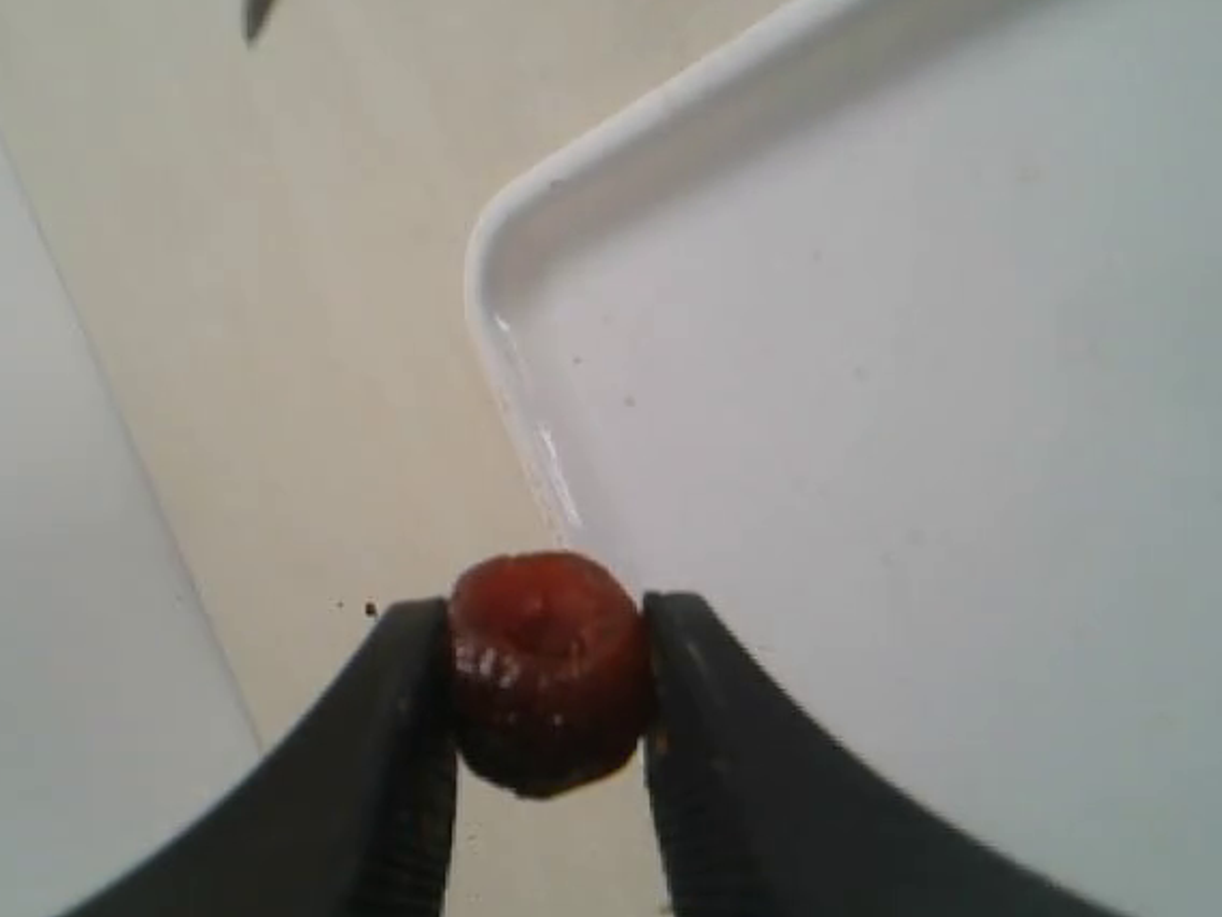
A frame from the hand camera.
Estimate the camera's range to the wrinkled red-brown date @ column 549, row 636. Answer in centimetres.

10.5

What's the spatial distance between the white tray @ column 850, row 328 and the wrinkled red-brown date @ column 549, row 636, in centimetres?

11.5

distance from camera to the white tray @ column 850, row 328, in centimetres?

19.8

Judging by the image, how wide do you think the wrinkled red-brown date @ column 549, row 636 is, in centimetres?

2.0

